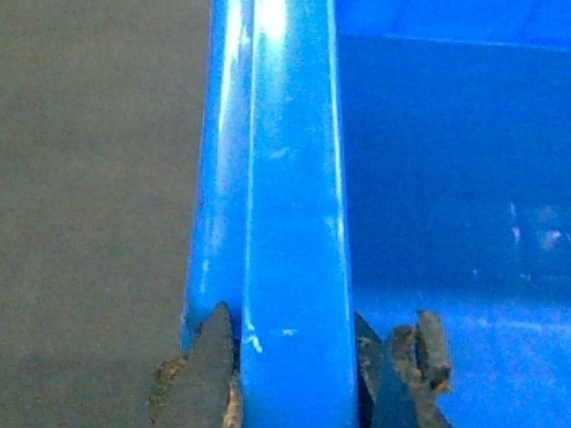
Of pixel (55, 402) and pixel (557, 307), the one nearer the lens is pixel (557, 307).
From the viewpoint, pixel (140, 292) is farther than pixel (513, 203) by approximately 170 mm.
The camera is separated from pixel (505, 109) by 300 mm.
Of pixel (253, 255) and pixel (150, 51), the one nearer the lens is pixel (253, 255).
As the crow flies, pixel (253, 255) to pixel (150, 51) is 730 mm.
Pixel (55, 402) and pixel (513, 203) sit about 287 mm from each other.
